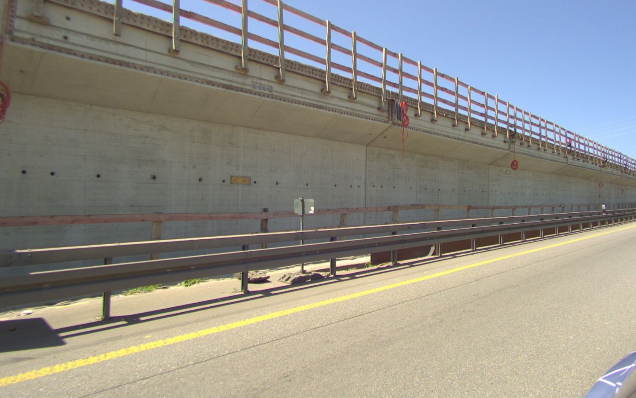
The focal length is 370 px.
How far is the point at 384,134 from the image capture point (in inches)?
511

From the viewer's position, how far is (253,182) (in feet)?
33.3

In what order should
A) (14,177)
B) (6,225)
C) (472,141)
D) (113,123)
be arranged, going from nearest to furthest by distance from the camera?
(6,225), (14,177), (113,123), (472,141)

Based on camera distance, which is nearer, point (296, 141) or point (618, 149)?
point (296, 141)

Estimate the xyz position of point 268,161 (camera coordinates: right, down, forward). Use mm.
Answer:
(-1407, -1038, 10490)

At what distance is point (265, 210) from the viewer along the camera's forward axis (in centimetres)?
841

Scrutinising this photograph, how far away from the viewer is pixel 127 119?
806 cm

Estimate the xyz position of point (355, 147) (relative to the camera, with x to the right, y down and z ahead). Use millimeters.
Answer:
(1290, -1721, 12833)

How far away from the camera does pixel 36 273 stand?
6.96m

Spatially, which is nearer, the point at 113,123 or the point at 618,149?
the point at 113,123

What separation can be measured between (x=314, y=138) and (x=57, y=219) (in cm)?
735

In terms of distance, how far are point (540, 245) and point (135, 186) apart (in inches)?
462

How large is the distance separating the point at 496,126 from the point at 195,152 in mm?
14779

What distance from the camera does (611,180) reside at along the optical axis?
39235 mm

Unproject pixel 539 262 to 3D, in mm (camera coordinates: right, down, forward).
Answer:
(5068, 1391, 8587)

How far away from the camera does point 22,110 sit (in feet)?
22.4

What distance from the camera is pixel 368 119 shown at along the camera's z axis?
38.7 feet

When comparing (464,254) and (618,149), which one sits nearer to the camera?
(464,254)

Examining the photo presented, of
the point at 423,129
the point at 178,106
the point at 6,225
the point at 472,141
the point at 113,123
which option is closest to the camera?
the point at 6,225

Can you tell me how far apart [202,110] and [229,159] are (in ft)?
4.65

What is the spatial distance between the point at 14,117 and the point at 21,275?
2.81 metres

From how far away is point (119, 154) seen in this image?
26.0ft

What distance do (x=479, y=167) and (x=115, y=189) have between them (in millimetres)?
16876
